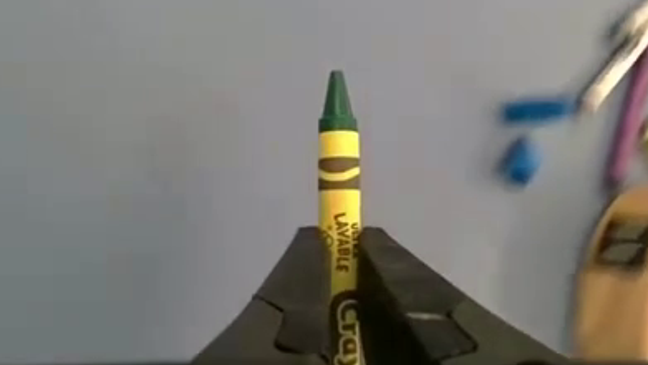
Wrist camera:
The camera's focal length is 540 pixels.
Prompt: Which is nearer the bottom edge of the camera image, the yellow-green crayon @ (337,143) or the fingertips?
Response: The fingertips

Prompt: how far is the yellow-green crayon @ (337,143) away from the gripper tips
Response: Around 0.024 m

